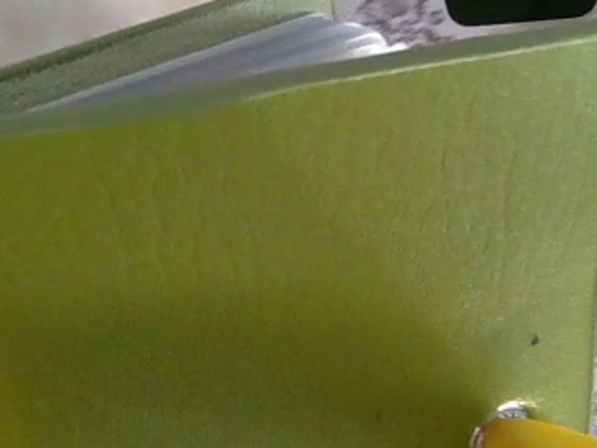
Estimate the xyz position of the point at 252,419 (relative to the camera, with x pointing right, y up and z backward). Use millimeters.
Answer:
(-6, -23, -86)

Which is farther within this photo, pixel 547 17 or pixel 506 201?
pixel 547 17

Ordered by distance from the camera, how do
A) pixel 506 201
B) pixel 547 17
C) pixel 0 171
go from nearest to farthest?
pixel 0 171 < pixel 506 201 < pixel 547 17

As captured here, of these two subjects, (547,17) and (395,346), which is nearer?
(395,346)

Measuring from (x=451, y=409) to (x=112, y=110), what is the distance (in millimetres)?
56

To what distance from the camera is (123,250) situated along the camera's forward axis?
7.3cm

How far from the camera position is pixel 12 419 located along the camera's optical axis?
7.6 centimetres

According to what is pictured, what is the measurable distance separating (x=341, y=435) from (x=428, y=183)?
0.03m

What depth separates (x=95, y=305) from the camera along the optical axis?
0.245 feet

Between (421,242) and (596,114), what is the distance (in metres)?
0.03

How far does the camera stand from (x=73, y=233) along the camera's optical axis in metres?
0.07

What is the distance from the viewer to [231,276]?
0.08m

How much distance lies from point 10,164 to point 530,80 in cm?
5.5

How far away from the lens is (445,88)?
7.9cm

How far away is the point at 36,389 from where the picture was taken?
0.249 ft

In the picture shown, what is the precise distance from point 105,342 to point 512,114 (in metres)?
0.05

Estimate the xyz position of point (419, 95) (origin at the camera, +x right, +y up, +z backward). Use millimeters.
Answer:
(13, 14, -78)

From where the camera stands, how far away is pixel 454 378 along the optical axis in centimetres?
9.3

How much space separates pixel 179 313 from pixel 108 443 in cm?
1.7

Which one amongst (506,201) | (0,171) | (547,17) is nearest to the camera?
(0,171)

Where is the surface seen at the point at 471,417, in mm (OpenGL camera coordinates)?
(22, -24, -96)

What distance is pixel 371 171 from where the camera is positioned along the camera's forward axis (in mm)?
79

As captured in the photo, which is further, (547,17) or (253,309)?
(547,17)
